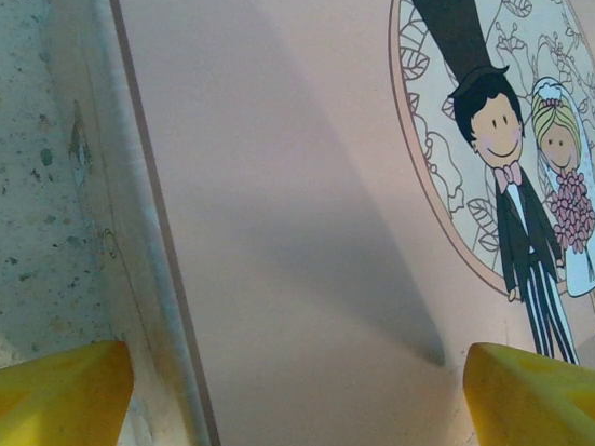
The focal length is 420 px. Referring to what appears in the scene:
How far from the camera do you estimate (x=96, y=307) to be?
134 mm

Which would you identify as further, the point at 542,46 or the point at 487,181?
the point at 542,46

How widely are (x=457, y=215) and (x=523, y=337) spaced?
0.04 metres

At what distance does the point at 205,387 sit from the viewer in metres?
0.07

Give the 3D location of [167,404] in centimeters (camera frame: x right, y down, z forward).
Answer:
(-2.4, 3.3, 7.7)

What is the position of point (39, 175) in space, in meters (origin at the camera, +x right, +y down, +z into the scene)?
(-0.081, -0.015, 0.129)

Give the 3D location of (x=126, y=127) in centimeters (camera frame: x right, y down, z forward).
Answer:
(-2.7, -1.5, 6.6)

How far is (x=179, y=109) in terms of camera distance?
7.0cm

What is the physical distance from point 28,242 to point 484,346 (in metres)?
0.13

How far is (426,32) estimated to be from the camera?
10.5 cm

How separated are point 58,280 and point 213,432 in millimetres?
89

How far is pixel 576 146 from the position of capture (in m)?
0.14

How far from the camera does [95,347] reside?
0.09m

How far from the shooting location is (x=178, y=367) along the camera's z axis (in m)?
0.07

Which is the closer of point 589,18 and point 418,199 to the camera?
point 418,199

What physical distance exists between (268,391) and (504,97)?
10.4 cm

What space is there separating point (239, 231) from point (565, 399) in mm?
59

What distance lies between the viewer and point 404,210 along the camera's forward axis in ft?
0.31

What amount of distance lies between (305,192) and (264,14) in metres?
0.04

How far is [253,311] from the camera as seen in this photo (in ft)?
0.24

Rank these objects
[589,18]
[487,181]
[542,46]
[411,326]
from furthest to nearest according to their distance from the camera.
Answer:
[589,18] > [542,46] > [487,181] > [411,326]

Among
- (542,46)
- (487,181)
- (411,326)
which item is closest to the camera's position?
(411,326)
